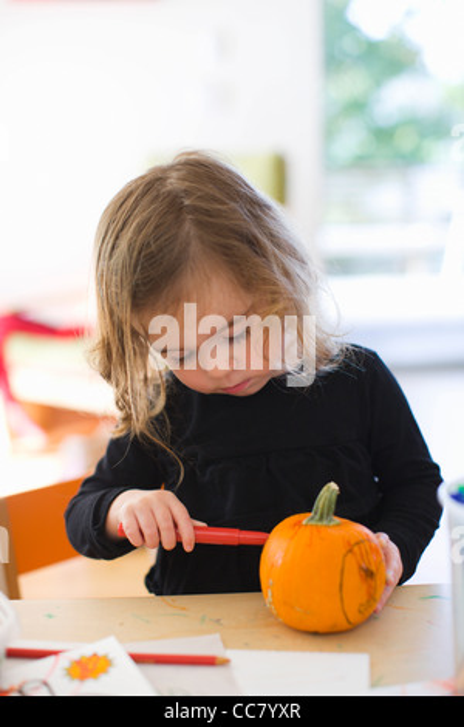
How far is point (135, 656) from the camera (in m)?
0.477
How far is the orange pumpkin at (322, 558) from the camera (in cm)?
50.5
